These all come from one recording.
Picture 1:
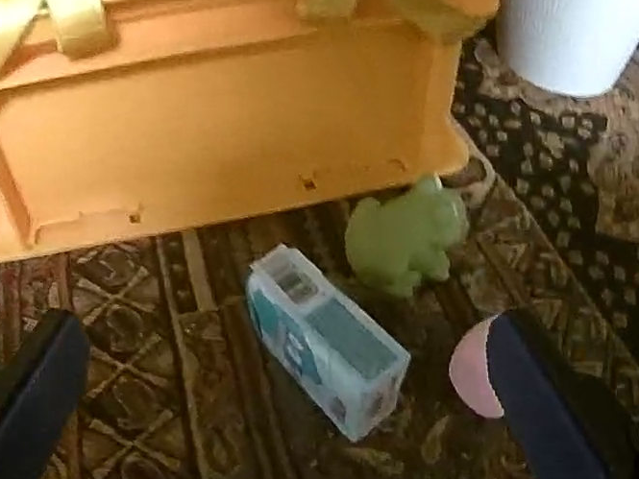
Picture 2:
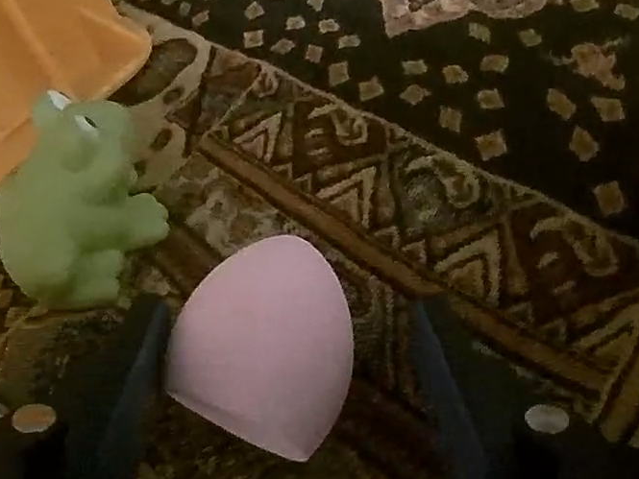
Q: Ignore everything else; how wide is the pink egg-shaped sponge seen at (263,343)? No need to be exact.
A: 0.04 m
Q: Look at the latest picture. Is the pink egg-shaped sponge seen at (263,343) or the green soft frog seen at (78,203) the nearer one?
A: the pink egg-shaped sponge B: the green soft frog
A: A
